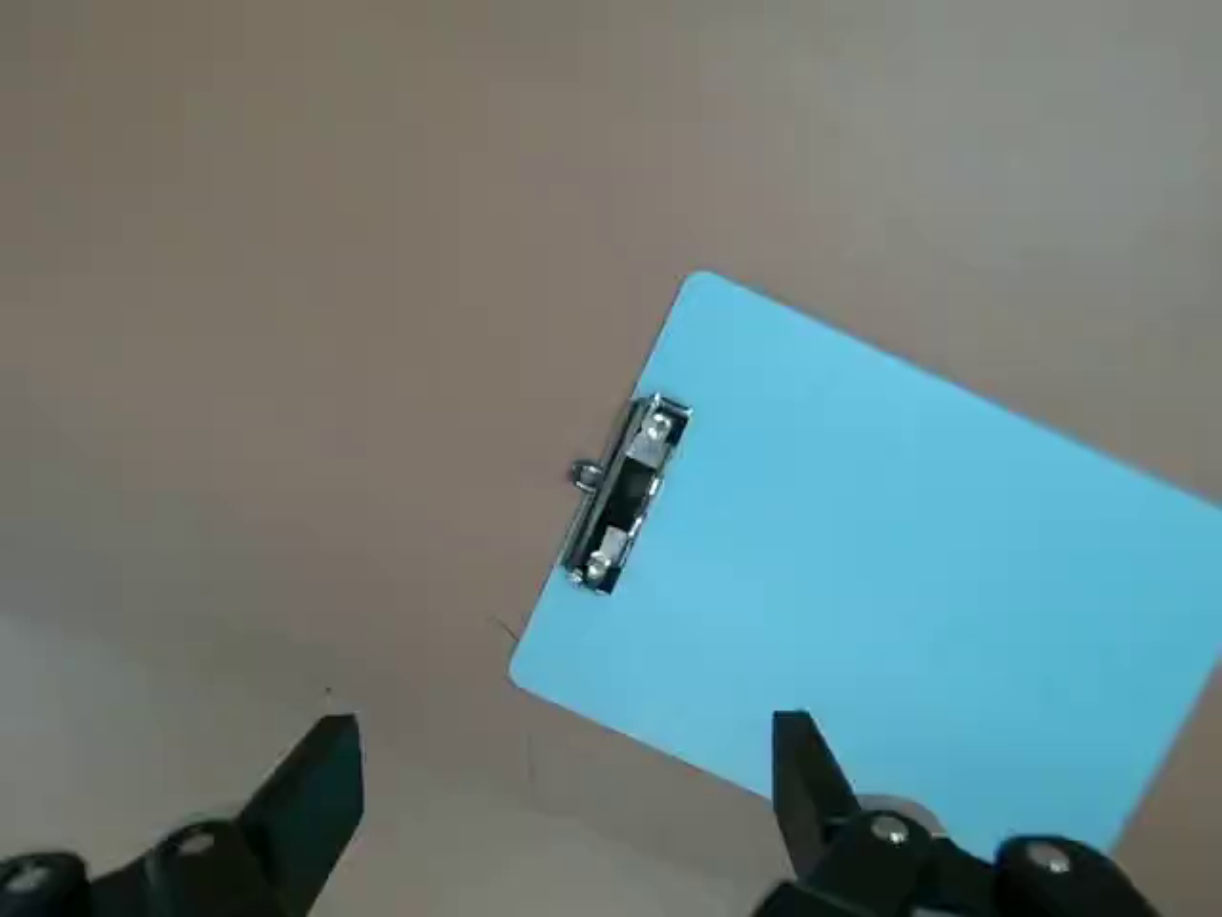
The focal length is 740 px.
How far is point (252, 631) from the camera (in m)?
0.37
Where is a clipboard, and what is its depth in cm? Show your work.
Location: (898, 554)
Endpoints: (608, 477), (1175, 738)
Span in the image = sqrt((1175 - 608)^2 + (738 - 477)^2) = 624 px
True span ≈ 29.4 cm
Distance from the camera = focal length * true span / span in the image = 740 * 29.4 / 624 = 34.9 cm
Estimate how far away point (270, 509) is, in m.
0.36
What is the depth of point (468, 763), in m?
0.37
